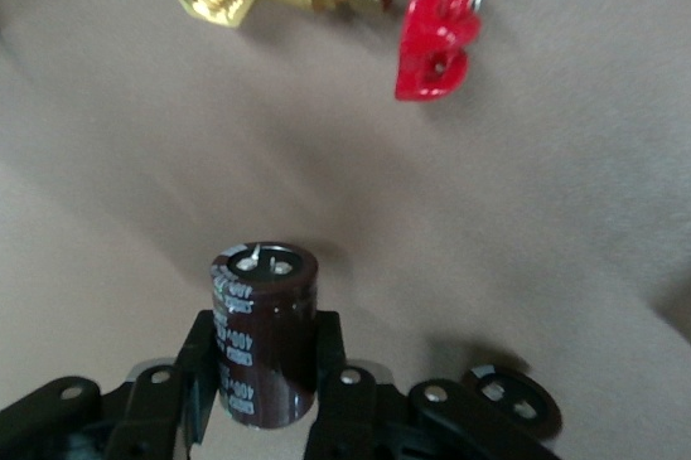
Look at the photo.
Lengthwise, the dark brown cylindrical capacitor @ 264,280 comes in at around 51 millimeters.
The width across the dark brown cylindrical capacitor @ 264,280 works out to 26 millimeters.
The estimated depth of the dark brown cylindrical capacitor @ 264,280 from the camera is 127 millimeters.
